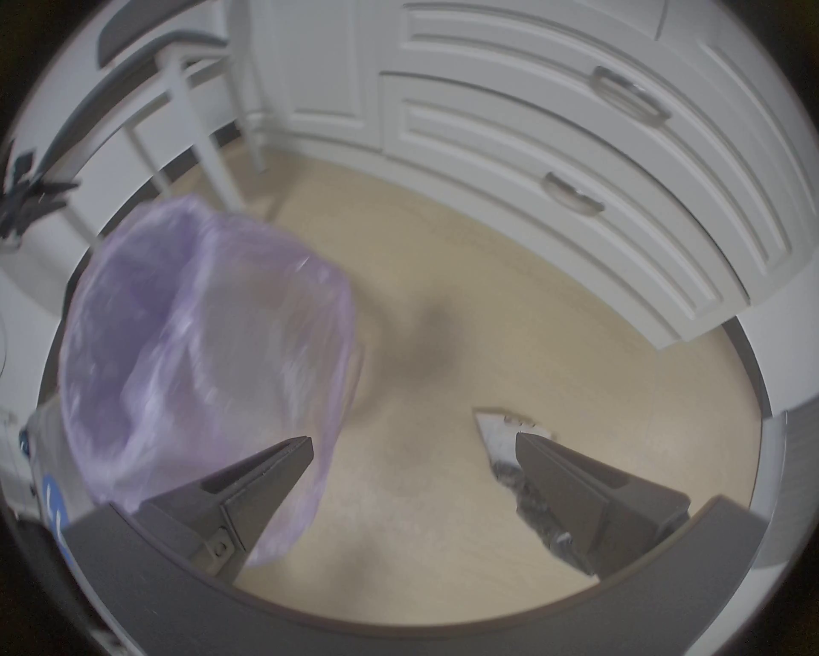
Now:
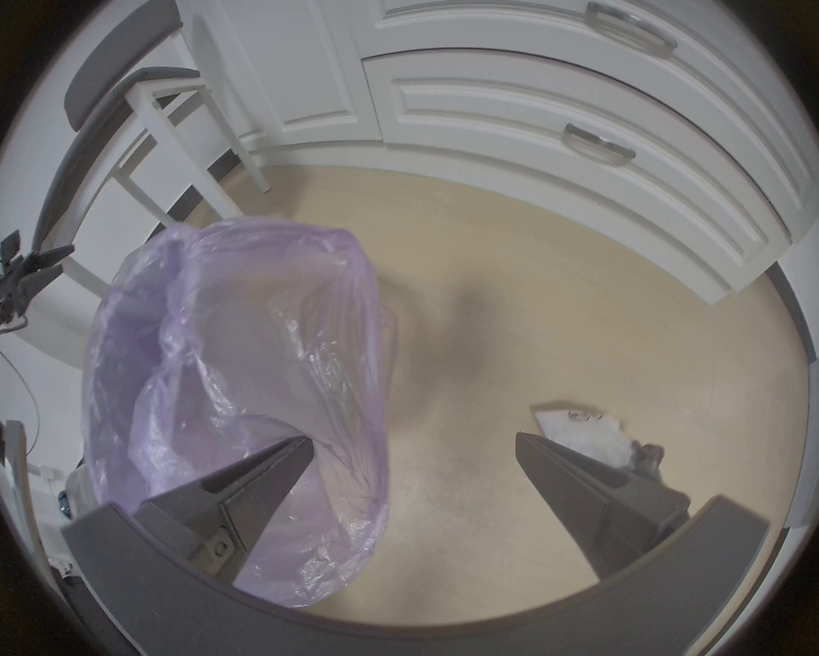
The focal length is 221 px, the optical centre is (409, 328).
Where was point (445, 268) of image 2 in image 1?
[416, 278]
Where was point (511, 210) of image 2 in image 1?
[485, 237]
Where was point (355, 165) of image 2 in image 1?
[353, 165]
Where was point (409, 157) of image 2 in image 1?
[404, 171]
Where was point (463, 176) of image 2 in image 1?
[448, 197]
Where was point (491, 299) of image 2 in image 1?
[451, 312]
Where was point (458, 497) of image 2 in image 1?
[400, 481]
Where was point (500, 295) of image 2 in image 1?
[460, 309]
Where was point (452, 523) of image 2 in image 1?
[393, 504]
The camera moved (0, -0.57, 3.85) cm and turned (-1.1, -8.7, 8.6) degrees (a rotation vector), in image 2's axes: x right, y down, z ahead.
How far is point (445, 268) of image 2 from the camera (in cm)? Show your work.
In image 1: (416, 278)
Lens distortion: small
Corrected for the turn = (416, 278) rotated by (1.1, 8.7, -8.6) degrees = (442, 270)
Disparity in x = 442 - 445 = -3 px, too small to triangulate
Estimated depth ≈ 34.3 cm
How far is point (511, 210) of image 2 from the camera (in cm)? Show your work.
In image 1: (485, 237)
Lens distortion: too large to triangulate
Estimated depth ≈ 36.9 cm
